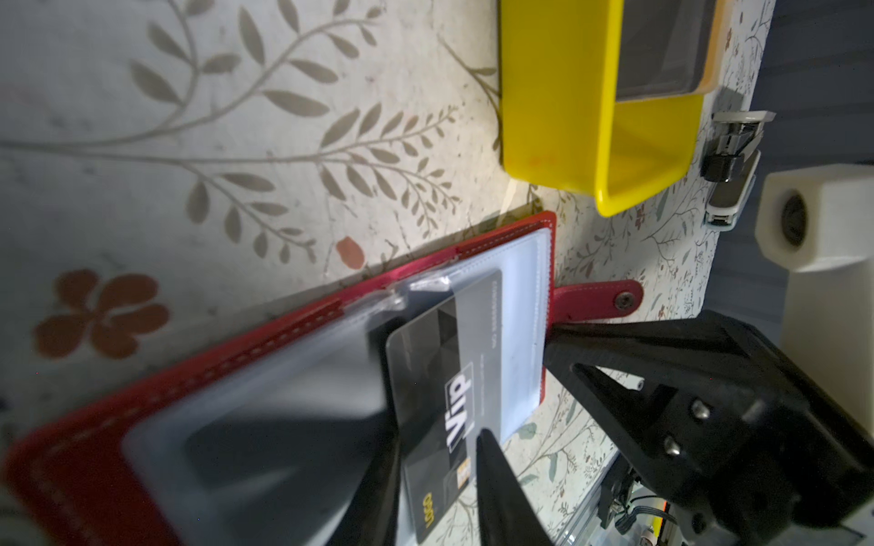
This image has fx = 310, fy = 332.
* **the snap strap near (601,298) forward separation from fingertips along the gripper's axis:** 7 cm
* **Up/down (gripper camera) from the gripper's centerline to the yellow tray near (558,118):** Up
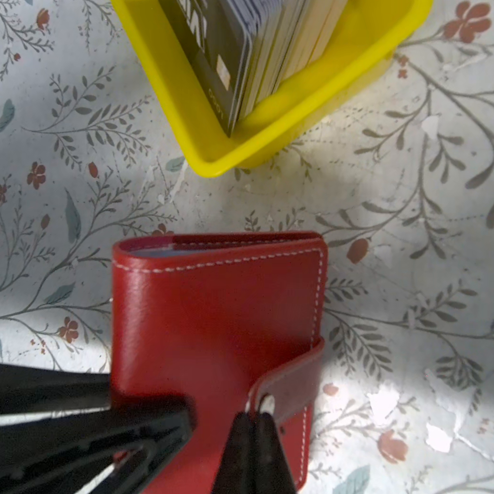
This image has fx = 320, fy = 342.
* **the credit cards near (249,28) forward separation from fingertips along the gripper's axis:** 7 cm
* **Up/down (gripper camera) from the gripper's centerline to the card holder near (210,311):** Up
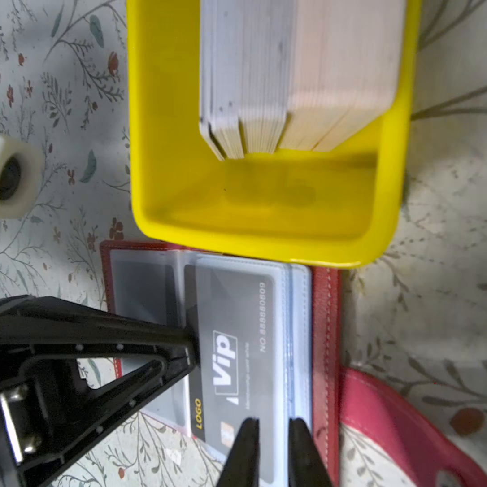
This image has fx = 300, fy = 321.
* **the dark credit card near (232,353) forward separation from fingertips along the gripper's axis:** 4 cm
